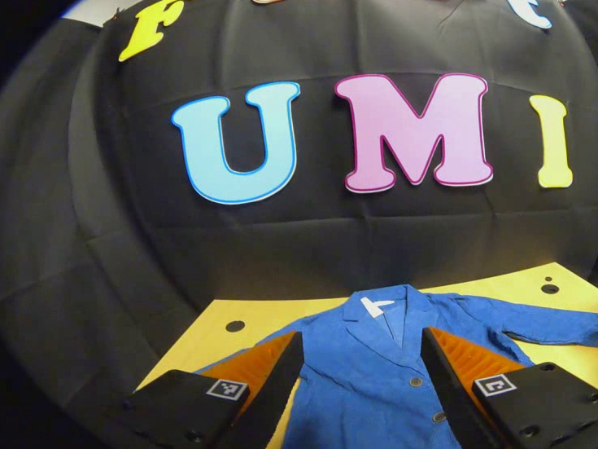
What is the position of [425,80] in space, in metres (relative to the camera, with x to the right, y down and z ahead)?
(0.265, -0.377, 0.454)

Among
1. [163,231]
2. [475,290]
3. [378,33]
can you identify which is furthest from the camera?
[163,231]

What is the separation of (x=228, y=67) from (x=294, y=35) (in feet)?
0.599

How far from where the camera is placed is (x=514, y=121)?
0.430 metres

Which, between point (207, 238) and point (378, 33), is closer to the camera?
point (378, 33)

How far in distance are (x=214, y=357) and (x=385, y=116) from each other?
0.709 m

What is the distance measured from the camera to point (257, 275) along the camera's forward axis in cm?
71.0

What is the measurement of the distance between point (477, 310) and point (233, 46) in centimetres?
95.6

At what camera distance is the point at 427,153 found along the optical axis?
50.8 centimetres

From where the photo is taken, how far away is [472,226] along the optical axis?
544 millimetres

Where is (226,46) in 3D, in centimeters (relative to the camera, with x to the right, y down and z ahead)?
(-22.2, -50.7, 50.2)

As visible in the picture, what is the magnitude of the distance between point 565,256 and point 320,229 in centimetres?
82.1

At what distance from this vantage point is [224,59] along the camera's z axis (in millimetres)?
514

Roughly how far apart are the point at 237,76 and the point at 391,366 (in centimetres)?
77.4

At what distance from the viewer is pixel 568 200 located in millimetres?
449

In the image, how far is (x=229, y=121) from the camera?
0.565m

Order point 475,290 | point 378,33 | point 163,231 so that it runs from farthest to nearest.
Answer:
1. point 163,231
2. point 475,290
3. point 378,33

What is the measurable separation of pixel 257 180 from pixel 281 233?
15.8cm

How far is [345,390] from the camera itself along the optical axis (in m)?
0.344

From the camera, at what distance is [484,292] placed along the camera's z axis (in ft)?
1.780

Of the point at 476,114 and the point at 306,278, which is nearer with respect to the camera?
the point at 476,114

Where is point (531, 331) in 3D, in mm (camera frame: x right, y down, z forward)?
(471, 268, 337)

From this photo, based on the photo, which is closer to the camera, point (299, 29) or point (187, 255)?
point (299, 29)
